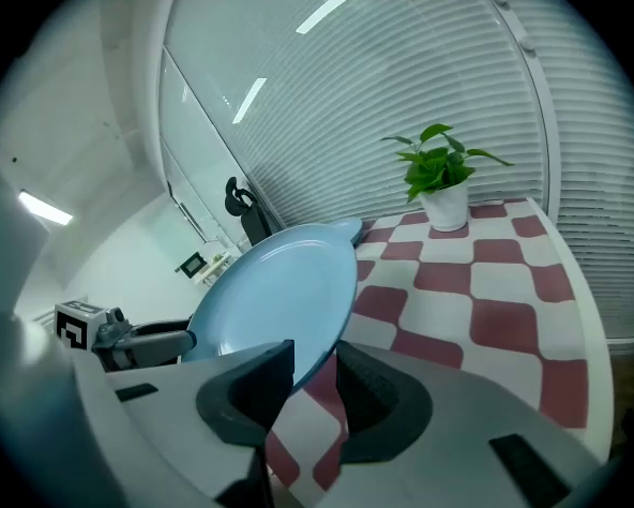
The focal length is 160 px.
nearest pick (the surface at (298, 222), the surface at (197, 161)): the surface at (298, 222)
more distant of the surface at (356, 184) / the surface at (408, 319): the surface at (356, 184)
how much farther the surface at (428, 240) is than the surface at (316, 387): 0.121 metres
